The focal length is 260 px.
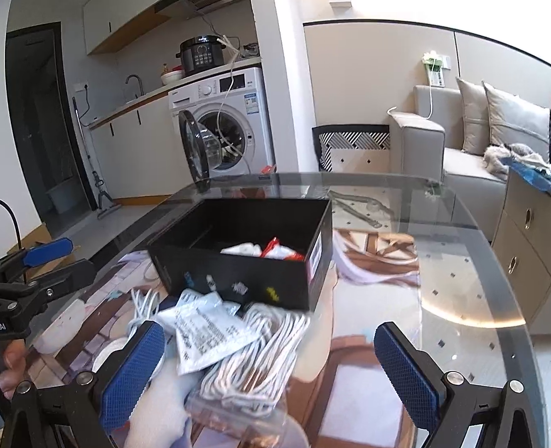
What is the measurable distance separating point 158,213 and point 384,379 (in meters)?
0.542

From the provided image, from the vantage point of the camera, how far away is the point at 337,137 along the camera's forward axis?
1683mm

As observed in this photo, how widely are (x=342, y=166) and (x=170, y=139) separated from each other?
4.044 ft

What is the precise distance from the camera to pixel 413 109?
1.396 meters

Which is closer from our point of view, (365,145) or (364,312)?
(364,312)

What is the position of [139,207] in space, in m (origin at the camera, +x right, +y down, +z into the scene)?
(-1.189, -0.175, 2.015)

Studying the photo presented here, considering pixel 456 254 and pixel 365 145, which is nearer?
pixel 456 254

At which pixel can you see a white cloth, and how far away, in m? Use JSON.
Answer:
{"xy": [158, 419], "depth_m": 0.123}

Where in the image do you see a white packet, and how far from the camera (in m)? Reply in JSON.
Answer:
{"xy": [208, 331], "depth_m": 0.187}

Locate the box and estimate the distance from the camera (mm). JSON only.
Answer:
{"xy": [249, 286], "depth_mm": 220}

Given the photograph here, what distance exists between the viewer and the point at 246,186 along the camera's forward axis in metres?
0.608

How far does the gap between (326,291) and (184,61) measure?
5.388 feet

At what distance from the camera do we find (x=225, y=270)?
0.222m

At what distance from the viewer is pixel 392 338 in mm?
86

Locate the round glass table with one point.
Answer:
(486,298)

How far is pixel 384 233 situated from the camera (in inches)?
13.23

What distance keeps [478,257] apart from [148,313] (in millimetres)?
400

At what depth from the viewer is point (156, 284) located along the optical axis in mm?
305

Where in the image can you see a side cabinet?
(536,248)

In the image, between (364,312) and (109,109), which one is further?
(109,109)

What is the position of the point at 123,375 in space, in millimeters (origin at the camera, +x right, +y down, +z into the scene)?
(-51, 49, 62)

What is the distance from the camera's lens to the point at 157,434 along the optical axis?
0.371 ft
